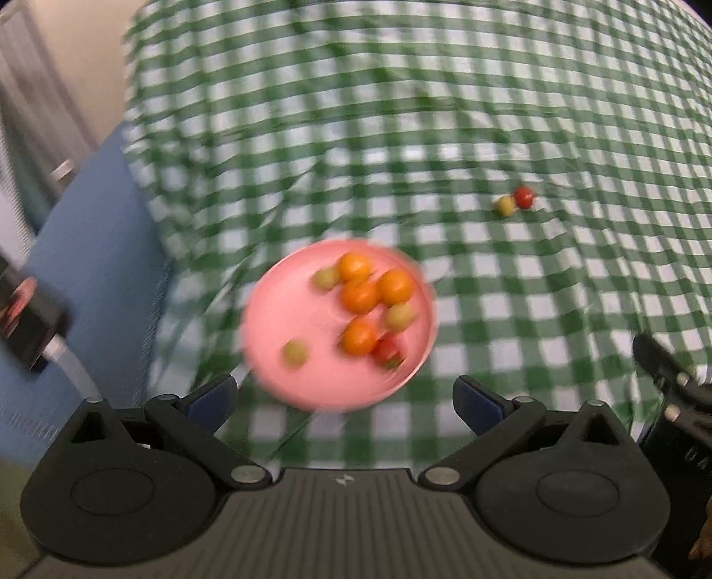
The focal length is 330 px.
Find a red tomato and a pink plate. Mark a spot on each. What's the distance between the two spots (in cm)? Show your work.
Red tomato: at (389, 356), depth ~ 30.4 cm
Pink plate: at (285, 308), depth ~ 36.3 cm
Difference in the image plane ~ 11.6 cm
Depth difference = 36.3 - 30.4 = 5.9 cm
Total distance = sqrt(difference in the image plane**2 + depth difference**2) = sqrt(11.6**2 + 5.9**2) = 13.0 cm
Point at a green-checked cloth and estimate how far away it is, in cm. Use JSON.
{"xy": [283, 125], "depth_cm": 49.1}
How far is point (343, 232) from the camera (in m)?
0.43
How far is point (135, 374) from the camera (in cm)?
29.0
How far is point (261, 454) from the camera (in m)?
0.28
